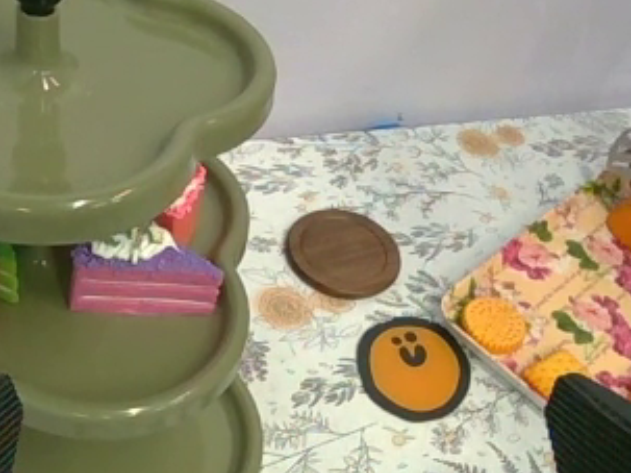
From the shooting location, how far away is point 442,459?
1.910ft

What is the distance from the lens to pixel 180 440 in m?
0.540

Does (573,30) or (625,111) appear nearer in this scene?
(573,30)

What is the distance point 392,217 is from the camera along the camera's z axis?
2.420ft

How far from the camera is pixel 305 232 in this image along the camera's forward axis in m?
0.696

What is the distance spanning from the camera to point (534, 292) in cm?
70.3

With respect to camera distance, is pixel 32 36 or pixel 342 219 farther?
pixel 342 219

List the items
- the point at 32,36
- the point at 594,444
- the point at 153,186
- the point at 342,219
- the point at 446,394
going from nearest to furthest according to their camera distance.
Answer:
the point at 594,444 < the point at 153,186 < the point at 32,36 < the point at 446,394 < the point at 342,219

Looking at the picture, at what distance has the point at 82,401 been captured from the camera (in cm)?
38.2

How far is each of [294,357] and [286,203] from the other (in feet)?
0.502

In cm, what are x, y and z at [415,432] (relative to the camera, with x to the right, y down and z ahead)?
(6.6, 13.1, 59.4)

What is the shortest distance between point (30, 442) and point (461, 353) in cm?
30.4

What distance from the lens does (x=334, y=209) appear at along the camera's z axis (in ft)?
2.365

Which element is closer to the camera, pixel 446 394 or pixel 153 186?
pixel 153 186

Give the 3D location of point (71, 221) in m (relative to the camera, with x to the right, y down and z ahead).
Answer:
(-0.087, -0.005, 0.316)

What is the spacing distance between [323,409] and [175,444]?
4.11 inches

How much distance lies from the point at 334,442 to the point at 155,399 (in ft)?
0.680

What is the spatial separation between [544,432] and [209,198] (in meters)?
0.290

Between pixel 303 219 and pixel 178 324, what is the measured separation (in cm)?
27.7

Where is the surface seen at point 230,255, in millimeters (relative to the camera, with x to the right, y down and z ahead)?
(-45, 10, 469)

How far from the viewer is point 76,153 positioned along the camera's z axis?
0.343 metres

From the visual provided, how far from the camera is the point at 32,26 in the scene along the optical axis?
14.38 inches

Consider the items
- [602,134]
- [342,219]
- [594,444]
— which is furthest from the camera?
[602,134]
